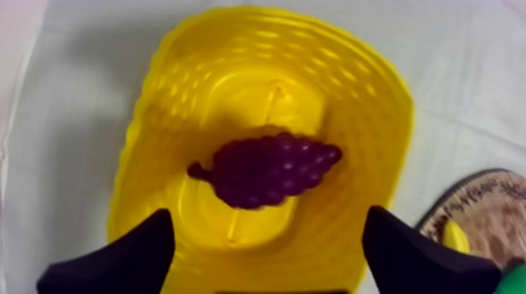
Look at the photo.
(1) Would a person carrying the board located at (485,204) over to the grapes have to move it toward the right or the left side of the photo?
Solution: left
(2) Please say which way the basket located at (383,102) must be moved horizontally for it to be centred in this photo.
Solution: left
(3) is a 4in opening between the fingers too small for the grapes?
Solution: no
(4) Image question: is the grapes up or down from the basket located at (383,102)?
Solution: down
